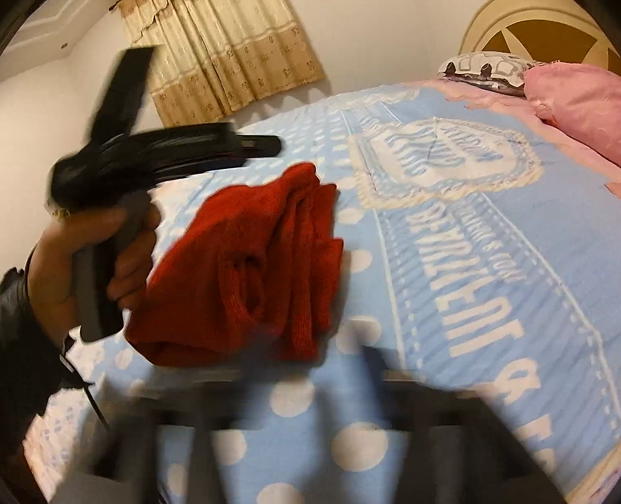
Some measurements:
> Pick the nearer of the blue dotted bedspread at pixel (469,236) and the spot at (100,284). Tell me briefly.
The spot at (100,284) is nearer the lens.
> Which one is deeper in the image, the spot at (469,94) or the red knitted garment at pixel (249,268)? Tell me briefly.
the spot at (469,94)
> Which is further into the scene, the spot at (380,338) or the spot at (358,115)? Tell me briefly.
The spot at (358,115) is the farther one.
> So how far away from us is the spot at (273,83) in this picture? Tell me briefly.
Looks like 172.1 centimeters.
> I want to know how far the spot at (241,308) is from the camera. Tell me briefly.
I'd estimate 14.4 centimeters.
